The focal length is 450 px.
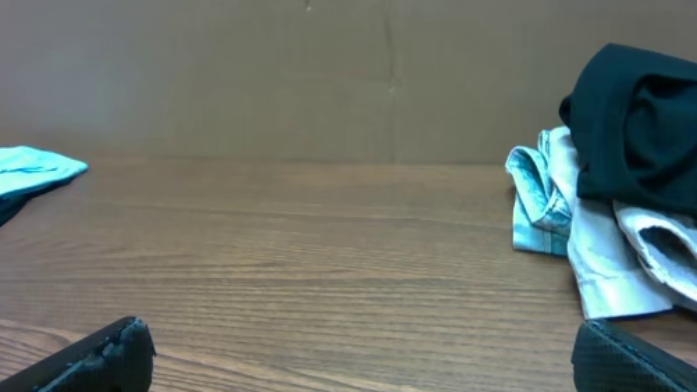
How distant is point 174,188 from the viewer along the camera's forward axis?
2.097 feet

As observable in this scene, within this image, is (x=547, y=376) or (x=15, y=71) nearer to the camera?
(x=547, y=376)

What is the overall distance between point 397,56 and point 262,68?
0.19 meters

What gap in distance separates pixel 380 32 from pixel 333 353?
0.39 metres

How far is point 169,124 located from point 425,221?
452mm

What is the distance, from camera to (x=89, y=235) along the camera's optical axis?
0.54 m

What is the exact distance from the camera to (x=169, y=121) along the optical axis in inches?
28.13

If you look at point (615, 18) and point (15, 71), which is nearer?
point (615, 18)

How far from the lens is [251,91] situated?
2.122 ft

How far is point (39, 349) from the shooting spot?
0.38 metres

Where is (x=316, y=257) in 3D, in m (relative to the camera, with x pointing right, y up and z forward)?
(-0.032, -0.062, 0.456)

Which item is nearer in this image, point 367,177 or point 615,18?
point 615,18

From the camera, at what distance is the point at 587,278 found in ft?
1.11

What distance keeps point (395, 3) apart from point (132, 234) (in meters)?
0.41

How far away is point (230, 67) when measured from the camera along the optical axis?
63.5 cm

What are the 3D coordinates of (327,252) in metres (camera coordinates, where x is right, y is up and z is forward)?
(-0.021, -0.057, 0.462)

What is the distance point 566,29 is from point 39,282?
0.63 meters

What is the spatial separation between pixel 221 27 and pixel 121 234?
297mm

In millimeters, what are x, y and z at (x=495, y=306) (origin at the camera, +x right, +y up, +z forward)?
(121, -90, 369)

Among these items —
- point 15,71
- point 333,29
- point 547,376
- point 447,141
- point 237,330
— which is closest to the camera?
point 547,376

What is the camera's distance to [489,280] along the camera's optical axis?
400 millimetres

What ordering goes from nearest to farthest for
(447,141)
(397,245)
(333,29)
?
(397,245) → (333,29) → (447,141)

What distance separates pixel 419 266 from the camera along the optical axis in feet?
1.40
